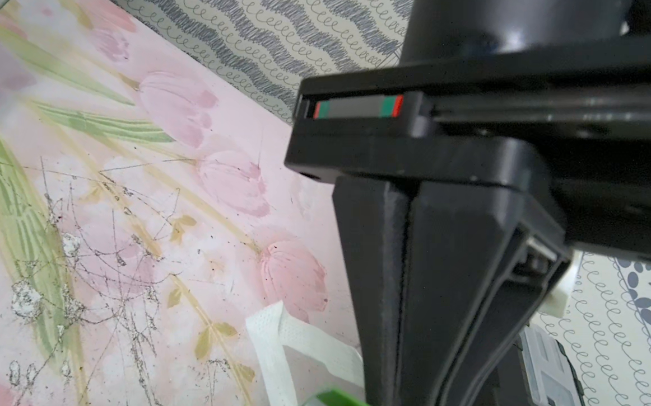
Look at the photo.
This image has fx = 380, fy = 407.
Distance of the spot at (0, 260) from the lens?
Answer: about 0.275 m
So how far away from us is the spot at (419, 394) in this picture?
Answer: about 0.088 m
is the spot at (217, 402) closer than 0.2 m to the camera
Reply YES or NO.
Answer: NO
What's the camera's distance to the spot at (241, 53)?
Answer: about 0.569 m
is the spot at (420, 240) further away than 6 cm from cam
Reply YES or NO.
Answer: YES
